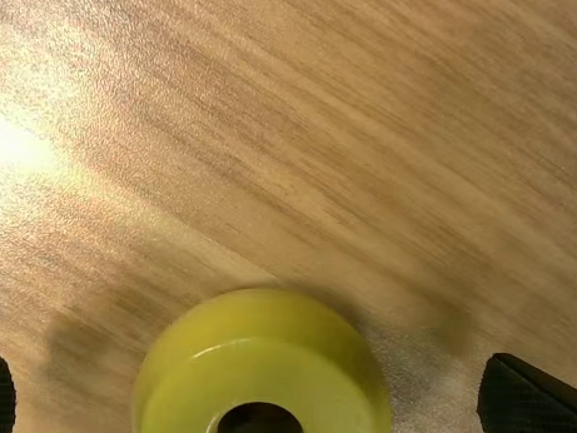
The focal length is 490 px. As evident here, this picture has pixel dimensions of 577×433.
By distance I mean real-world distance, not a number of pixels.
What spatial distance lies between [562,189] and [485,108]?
0.073 ft

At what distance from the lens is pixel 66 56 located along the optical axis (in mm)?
88

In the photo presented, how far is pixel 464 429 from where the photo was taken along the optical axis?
0.109 metres

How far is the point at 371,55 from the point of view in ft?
0.298

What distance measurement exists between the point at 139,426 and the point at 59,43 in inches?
2.85

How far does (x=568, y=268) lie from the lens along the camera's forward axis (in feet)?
0.333

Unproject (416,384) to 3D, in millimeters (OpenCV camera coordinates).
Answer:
(27, 36, 106)

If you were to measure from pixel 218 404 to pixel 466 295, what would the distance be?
0.177 feet

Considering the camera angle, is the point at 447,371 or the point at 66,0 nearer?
the point at 66,0

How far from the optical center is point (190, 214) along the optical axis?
3.78 inches

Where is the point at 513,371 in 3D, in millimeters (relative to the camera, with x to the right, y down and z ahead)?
(38, 27, 87)

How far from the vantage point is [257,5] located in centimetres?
8.8

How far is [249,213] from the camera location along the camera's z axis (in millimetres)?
97

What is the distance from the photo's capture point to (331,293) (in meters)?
0.101

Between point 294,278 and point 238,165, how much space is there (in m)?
0.026

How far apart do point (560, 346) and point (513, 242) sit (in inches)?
0.99

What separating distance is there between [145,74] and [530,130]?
0.073 meters

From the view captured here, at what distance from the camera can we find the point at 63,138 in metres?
0.092

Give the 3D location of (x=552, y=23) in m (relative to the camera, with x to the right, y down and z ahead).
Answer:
(0.048, -0.035, 0.091)
